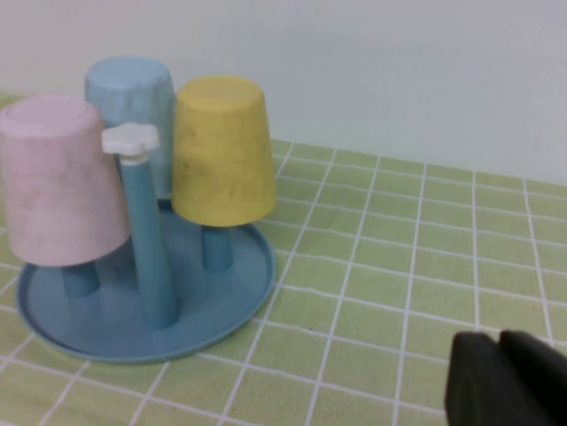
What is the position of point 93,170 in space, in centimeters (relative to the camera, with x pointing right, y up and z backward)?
(-11.3, 3.1, -33.0)

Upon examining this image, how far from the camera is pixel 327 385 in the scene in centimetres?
35.7

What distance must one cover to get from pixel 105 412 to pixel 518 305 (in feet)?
1.036

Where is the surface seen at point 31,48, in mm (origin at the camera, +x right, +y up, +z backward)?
(-303, 213, -666)

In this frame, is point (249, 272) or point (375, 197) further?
point (375, 197)

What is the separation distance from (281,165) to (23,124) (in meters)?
0.316

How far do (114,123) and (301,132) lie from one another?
0.288 metres

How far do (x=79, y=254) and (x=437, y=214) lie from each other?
13.18 inches

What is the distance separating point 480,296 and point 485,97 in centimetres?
21.3

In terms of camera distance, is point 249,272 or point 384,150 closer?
point 249,272

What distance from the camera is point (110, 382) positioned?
35.3 cm

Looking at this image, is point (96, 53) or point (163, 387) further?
point (96, 53)

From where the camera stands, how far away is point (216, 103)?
349mm

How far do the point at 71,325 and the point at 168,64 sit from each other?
1.125 feet

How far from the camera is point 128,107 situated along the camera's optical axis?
36.9 cm

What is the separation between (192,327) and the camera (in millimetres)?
388

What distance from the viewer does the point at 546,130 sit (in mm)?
538

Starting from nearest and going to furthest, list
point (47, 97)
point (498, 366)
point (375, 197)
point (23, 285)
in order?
point (498, 366) → point (47, 97) → point (23, 285) → point (375, 197)

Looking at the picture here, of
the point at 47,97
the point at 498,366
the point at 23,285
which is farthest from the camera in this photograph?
the point at 23,285

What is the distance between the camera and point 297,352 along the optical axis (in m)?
0.378

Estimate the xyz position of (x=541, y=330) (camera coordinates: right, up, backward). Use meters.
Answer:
(0.199, -0.083, -0.407)

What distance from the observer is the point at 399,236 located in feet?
1.623

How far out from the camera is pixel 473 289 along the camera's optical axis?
17.35 inches
